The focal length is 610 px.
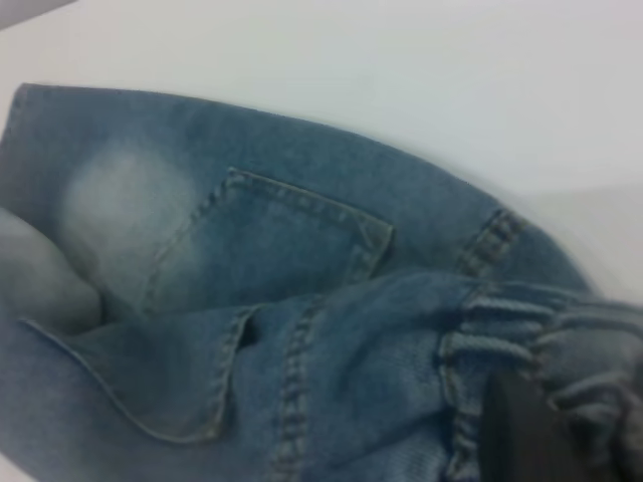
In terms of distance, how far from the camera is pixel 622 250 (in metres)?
0.190

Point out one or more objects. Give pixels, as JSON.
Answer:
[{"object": "back patch pocket", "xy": [271, 252]}]

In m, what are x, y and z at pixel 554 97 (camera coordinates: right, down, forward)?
(0.083, -0.052, 0.215)

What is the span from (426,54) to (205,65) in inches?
5.41

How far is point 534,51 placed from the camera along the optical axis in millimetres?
224

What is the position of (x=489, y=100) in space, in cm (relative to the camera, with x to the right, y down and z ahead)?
(6.5, -5.4, 23.0)

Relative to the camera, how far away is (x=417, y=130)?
0.805 ft

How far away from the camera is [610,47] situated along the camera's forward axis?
208 millimetres

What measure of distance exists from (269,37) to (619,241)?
0.198 metres

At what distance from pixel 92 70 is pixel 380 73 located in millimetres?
231

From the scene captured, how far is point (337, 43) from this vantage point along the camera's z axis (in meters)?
0.283

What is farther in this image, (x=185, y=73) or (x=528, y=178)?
(x=185, y=73)

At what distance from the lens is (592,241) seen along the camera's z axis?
19.5cm

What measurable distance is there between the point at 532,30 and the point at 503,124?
0.037 m

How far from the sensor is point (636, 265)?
0.187m

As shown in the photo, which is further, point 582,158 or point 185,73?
point 185,73

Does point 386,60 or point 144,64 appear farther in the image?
point 144,64

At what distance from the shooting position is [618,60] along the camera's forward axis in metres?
0.205
